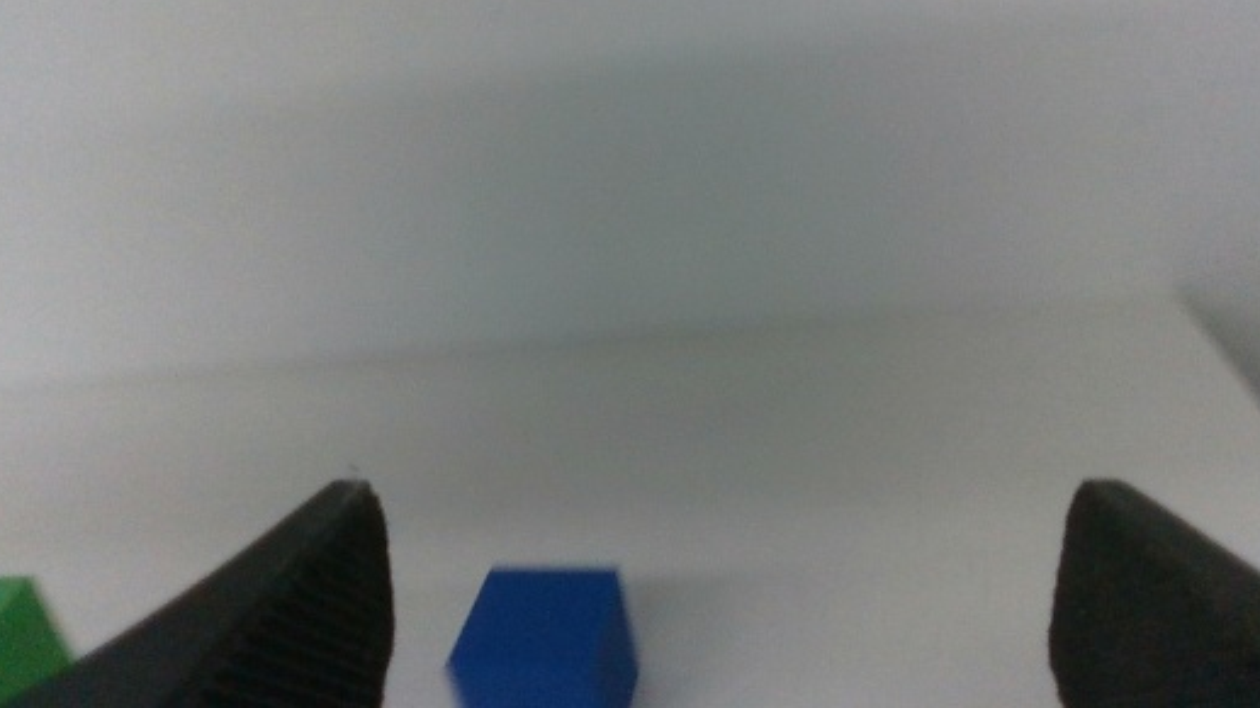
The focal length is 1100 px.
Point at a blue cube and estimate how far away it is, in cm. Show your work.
Pixel: (546, 645)
Edges: (460, 637), (631, 637)
Apparent size = 631 - 460 = 171 px
Actual size: about 6.1 cm
Distance from the camera = focal length * actual size / apparent size = 1100 * 6.1 / 171 = 39.2 cm
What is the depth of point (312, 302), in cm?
69.1
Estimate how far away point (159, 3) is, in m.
0.617
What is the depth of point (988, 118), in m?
0.605
